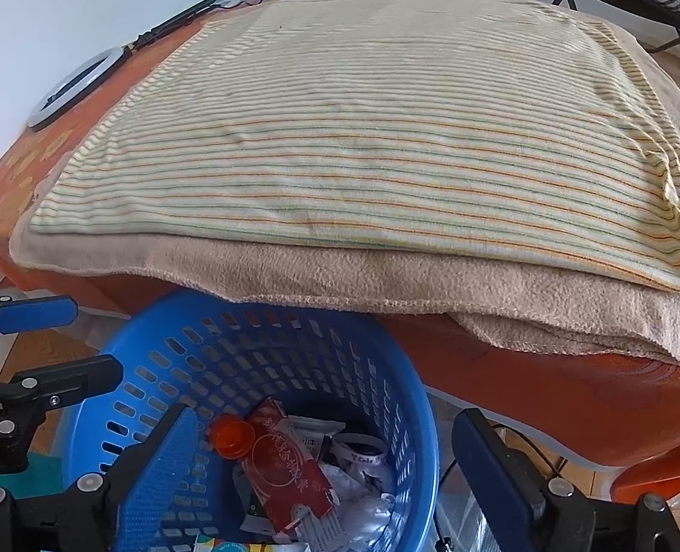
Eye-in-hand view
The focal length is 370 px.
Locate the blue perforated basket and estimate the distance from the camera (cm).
<174, 334>, 26.9 centimeters
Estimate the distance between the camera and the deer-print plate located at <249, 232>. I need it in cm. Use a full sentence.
This image doesn't seem to have a deer-print plate in it.
